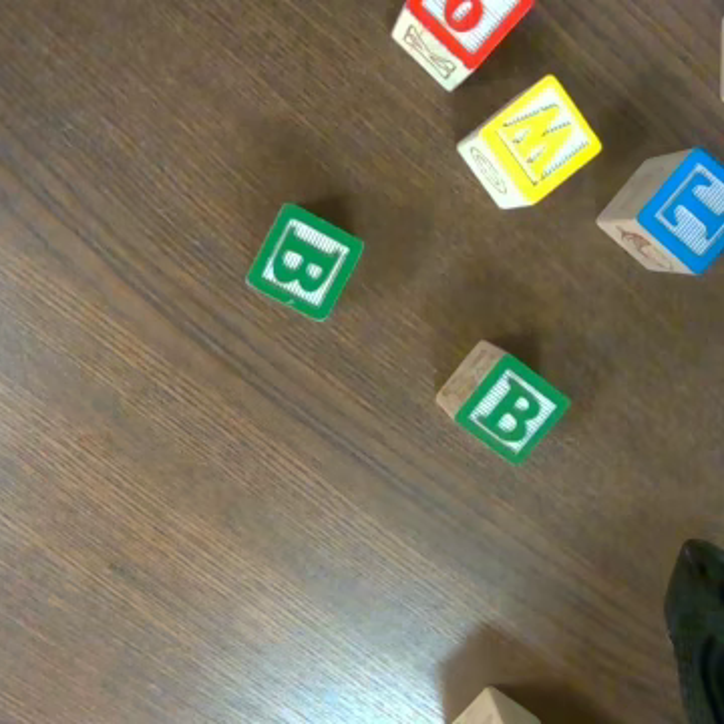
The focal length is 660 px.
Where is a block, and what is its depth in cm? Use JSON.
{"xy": [682, 208], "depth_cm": 21.3}
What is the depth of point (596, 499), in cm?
26.4
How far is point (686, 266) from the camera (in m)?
0.216
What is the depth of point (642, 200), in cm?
21.8
